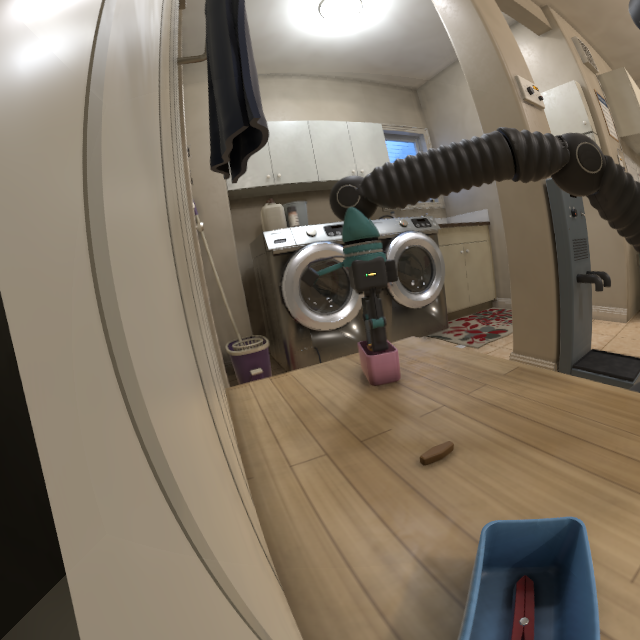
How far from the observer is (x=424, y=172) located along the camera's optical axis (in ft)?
1.328

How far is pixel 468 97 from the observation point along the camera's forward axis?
2.441m

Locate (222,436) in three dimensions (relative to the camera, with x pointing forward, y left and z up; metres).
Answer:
(0.159, 0.053, -0.063)

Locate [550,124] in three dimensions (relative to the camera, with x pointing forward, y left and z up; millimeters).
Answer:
(1696, -1831, 1553)

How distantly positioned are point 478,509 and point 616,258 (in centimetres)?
262.3

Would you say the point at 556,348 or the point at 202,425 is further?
the point at 556,348

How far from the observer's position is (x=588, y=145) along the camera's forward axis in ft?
0.959

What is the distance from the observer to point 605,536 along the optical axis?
116mm

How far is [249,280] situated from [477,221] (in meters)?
2.374

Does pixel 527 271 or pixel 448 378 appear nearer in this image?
pixel 448 378

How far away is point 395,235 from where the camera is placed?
219.2 centimetres

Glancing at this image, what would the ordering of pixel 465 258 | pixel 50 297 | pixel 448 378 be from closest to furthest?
pixel 50 297
pixel 448 378
pixel 465 258

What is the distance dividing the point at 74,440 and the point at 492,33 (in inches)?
74.02

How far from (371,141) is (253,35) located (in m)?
1.454

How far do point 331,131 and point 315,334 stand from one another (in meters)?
1.805

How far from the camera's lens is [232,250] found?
2270mm

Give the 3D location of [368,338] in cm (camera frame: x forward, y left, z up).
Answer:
(54.2, -8.4, -3.2)

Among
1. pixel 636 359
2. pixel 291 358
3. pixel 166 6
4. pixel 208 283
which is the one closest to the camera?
pixel 166 6

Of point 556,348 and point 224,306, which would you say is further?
point 224,306

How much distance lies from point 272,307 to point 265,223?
0.595 meters

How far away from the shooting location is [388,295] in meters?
2.246

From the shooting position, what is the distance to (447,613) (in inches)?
4.59

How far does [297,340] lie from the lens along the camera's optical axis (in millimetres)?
2041
